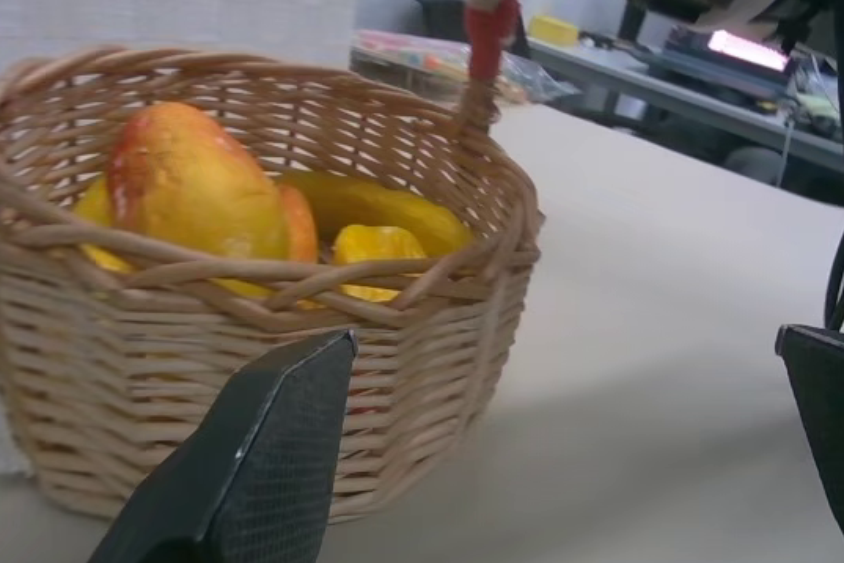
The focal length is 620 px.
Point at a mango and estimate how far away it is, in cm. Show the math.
Location: (186, 184)
Opposite edges: (112, 155), (282, 202)
Span in the image = sqrt((282 - 112)^2 + (202 - 155)^2) = 176 px
True span: about 5.9 cm
Distance = focal length * true span / span in the image = 620 * 5.9 / 176 = 20.8 cm
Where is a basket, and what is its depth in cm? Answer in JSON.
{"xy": [112, 364], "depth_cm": 16.6}
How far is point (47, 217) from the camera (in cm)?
15.0
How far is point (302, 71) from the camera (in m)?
0.30
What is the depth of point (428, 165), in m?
0.32
